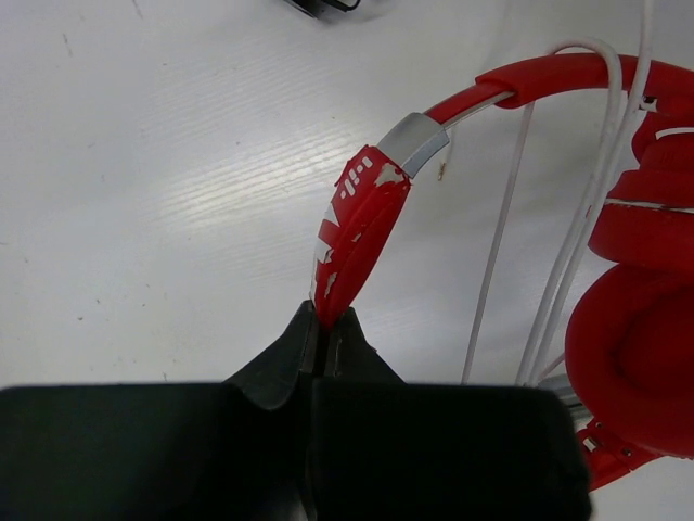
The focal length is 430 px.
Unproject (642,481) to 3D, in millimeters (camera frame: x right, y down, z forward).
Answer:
(265, 194, 378)

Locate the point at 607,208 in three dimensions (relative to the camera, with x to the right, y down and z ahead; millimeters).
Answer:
(97, -21, 157)

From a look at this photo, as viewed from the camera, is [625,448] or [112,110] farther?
[112,110]

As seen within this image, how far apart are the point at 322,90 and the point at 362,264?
246 mm

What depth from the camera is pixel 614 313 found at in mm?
178

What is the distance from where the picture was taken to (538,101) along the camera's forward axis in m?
0.314

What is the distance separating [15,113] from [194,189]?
0.517ft

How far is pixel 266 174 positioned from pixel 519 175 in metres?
0.199

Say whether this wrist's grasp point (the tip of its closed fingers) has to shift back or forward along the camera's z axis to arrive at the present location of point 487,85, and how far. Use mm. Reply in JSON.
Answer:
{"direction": "back", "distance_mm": 35}

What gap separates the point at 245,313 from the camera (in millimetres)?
371

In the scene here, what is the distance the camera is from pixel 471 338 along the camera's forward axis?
359 mm

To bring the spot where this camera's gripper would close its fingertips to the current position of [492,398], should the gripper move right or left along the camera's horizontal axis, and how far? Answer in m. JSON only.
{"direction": "right", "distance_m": 0.018}

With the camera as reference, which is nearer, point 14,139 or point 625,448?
point 625,448

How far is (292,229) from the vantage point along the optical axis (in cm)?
35.0

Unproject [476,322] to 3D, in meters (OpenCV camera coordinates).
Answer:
(0.108, 0.049, 0.355)

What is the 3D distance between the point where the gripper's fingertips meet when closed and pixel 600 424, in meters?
0.124

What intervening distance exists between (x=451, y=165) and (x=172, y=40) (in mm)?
234

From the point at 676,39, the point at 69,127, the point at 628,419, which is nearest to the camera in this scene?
the point at 628,419

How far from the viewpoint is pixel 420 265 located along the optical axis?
1.146 ft

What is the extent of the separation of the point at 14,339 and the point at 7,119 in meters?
0.196

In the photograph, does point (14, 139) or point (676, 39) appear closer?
point (676, 39)

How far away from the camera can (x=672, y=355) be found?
159mm

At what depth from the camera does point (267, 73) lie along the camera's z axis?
323 mm

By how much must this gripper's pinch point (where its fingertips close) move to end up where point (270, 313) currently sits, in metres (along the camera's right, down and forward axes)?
(-0.060, 0.025, 0.220)

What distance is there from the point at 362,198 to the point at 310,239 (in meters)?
0.243

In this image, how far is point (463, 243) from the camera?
34.3 centimetres

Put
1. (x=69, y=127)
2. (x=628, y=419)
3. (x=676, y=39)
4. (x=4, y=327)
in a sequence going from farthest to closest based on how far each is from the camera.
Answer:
1. (x=4, y=327)
2. (x=69, y=127)
3. (x=676, y=39)
4. (x=628, y=419)
